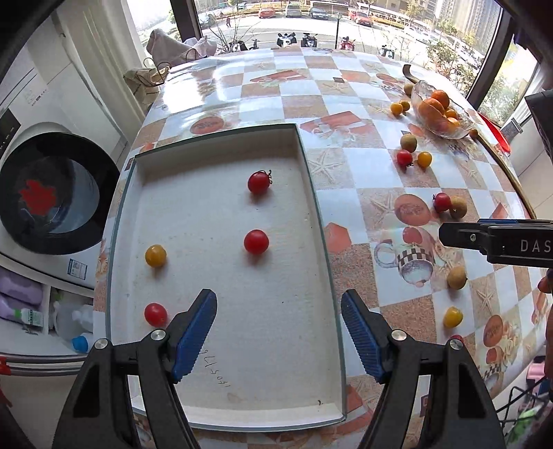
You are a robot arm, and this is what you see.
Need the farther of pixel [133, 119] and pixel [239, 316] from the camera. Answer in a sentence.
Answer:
Comparing pixel [239, 316] and pixel [133, 119], the more distant object is pixel [133, 119].
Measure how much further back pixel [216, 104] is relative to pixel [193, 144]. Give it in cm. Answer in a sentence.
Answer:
In this image, pixel [216, 104] is behind pixel [193, 144] by roughly 7.3 centimetres.
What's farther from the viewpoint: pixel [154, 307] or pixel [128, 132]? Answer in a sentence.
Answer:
Of pixel [154, 307] and pixel [128, 132], the one with the larger depth is pixel [128, 132].
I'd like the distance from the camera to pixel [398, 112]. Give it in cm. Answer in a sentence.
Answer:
From the look of it, pixel [398, 112] is 26.7 centimetres from the camera.
